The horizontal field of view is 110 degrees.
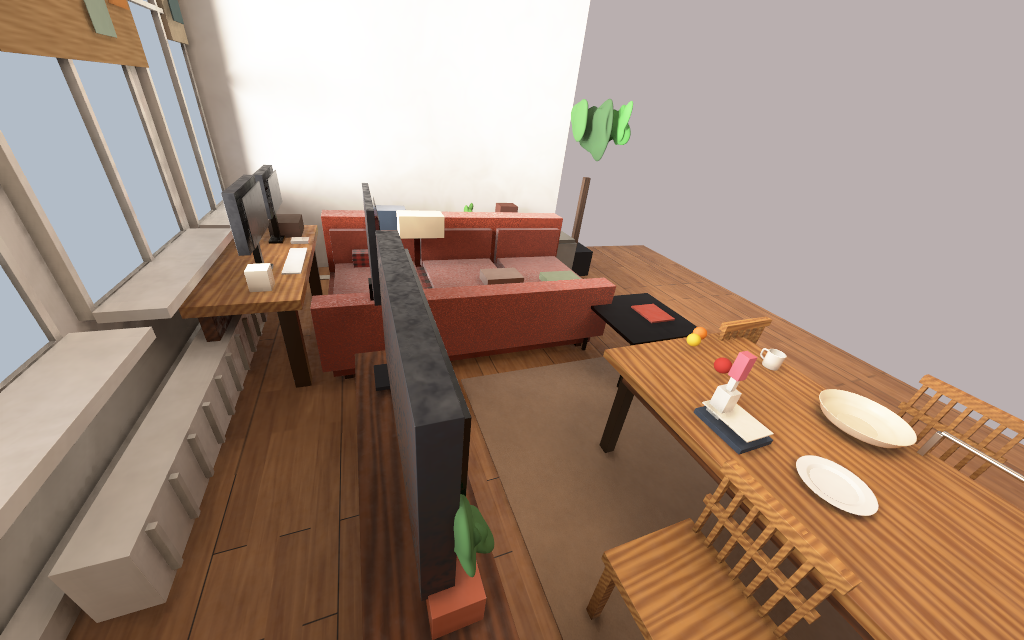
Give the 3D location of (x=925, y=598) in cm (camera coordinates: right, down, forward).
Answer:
(124.1, 83.6, 108.2)

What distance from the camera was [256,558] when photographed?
1.631 m

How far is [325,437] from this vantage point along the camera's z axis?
2.234 metres

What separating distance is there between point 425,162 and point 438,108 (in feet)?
1.888

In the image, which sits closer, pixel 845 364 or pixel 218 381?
pixel 218 381

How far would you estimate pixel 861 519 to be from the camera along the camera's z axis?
4.241ft

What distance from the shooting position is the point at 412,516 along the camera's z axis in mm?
1065

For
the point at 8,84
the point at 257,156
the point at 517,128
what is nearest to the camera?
the point at 8,84

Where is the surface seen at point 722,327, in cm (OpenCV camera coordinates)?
(132.6, 4.7, 227.2)

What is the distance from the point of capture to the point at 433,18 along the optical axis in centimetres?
354.4

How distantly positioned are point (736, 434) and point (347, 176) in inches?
165.82

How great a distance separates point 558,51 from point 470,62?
104.5 centimetres

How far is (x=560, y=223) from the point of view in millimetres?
3681

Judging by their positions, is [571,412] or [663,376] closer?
[663,376]

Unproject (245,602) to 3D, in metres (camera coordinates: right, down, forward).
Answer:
(-1.101, 1.167, 1.490)

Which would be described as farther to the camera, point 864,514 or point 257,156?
point 257,156

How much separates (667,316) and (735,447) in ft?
5.371

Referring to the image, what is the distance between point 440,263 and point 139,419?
2197 mm

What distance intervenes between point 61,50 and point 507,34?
11.377 ft

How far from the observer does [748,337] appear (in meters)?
2.410

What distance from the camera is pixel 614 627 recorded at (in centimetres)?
154.0

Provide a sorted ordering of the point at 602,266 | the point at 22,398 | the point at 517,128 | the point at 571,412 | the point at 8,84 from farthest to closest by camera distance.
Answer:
the point at 602,266 → the point at 517,128 → the point at 571,412 → the point at 8,84 → the point at 22,398

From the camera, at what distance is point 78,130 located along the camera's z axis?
1783mm
